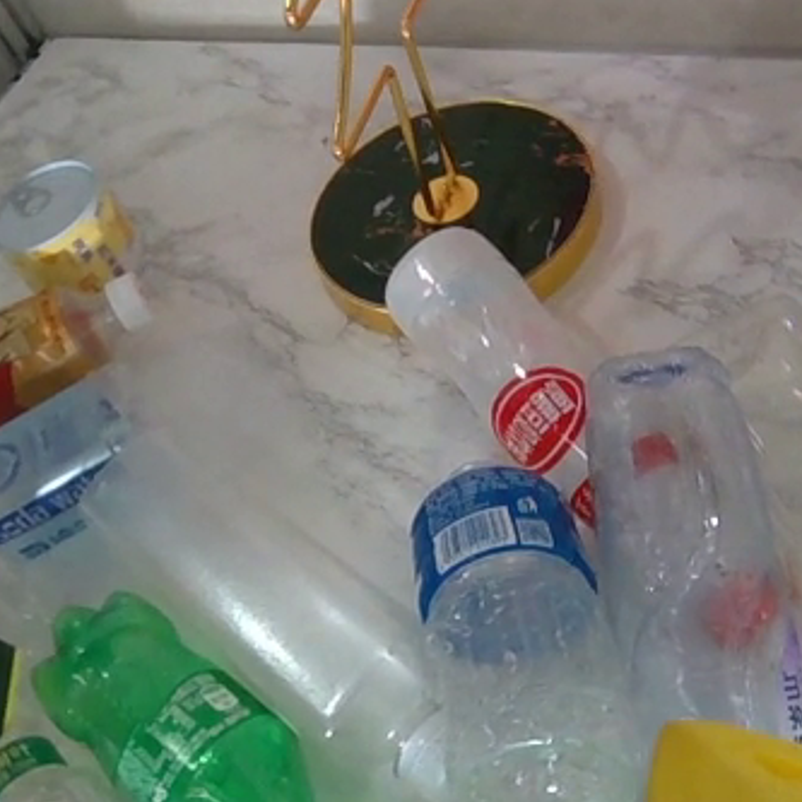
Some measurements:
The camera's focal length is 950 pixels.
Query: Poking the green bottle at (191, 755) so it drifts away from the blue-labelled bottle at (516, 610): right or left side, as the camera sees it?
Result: Right
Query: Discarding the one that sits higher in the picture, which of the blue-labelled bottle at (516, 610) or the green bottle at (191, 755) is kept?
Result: The green bottle
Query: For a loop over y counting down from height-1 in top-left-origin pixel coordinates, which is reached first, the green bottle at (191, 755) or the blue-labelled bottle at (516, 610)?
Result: The green bottle
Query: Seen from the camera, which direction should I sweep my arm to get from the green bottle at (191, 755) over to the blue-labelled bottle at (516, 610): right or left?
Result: Right
